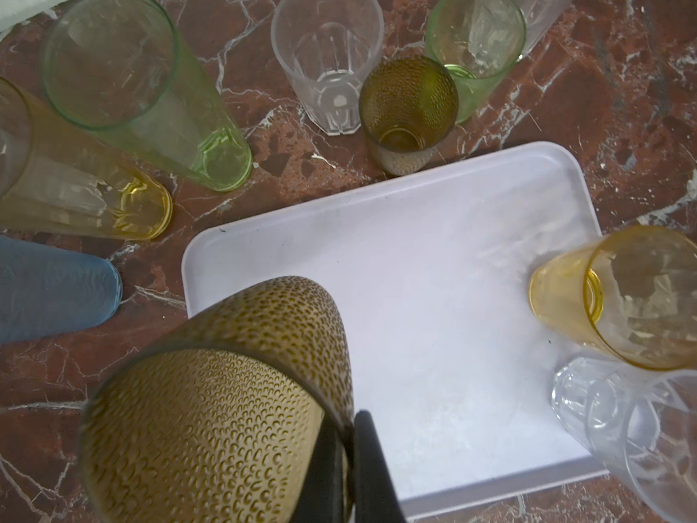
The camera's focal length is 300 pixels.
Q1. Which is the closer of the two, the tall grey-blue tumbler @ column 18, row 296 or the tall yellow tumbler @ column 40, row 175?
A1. The tall yellow tumbler is nearer the lens.

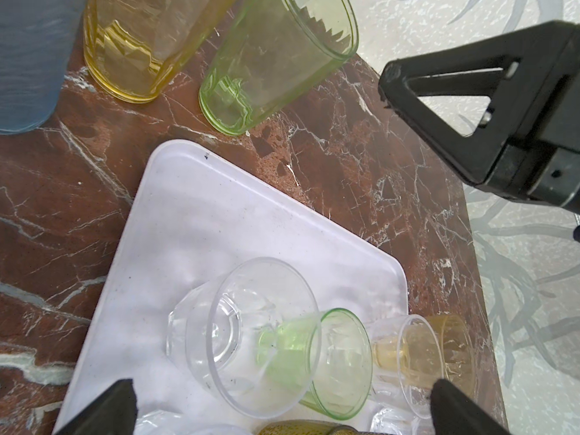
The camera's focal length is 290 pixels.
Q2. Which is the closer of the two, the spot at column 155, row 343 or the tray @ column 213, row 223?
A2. The spot at column 155, row 343 is nearer the lens.

